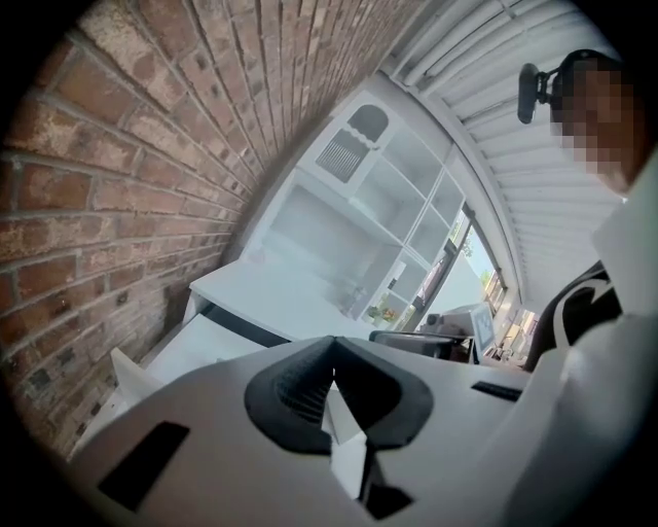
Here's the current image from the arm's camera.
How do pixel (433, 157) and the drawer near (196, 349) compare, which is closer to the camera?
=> drawer near (196, 349)
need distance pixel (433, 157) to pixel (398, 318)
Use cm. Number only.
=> 105.6
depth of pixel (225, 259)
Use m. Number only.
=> 0.832
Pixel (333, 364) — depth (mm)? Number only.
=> 99
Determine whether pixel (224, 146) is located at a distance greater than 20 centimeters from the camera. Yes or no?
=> yes
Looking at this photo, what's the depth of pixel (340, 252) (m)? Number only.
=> 1.041
